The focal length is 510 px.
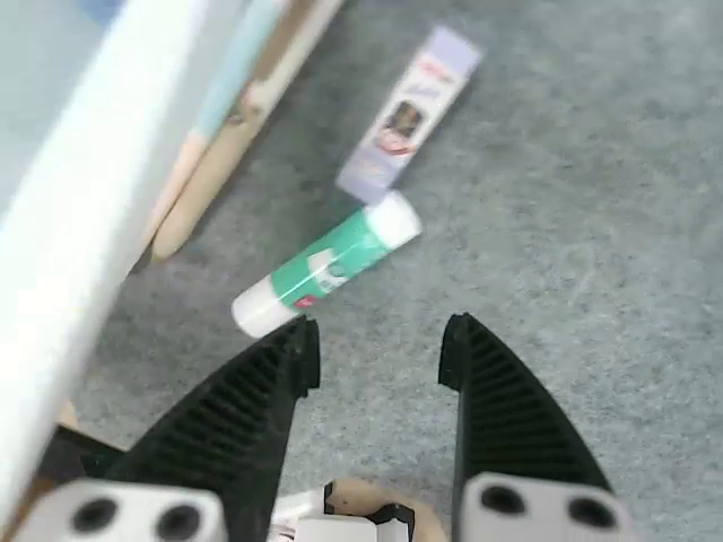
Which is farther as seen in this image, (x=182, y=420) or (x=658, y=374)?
(x=658, y=374)

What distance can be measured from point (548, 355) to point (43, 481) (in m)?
0.27

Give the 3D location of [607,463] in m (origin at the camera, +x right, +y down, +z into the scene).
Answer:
(0.126, 0.099, 0.258)

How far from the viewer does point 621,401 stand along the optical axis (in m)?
0.24

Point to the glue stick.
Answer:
(328,265)

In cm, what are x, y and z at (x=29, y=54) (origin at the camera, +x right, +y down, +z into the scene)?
(-11.0, -7.1, 17.3)

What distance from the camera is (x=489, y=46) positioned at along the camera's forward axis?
0.541 feet

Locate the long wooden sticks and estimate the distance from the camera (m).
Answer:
[243, 124], 0.171 m

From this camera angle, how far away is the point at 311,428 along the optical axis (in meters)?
0.26

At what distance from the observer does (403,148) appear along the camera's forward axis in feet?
0.55

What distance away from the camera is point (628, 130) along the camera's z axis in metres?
0.18

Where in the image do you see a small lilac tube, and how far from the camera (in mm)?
[412,113], 161 mm

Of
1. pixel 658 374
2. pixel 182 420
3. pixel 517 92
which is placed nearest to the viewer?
pixel 182 420

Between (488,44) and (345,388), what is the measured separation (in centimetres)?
15.7

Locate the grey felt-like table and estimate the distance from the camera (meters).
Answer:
(588, 226), 0.194 meters

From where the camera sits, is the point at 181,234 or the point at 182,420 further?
the point at 181,234

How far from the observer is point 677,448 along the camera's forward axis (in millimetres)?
249

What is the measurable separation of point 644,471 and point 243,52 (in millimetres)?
267

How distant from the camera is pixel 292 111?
0.584 feet

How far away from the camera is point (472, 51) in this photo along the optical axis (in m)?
0.15

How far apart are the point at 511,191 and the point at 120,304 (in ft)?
0.55
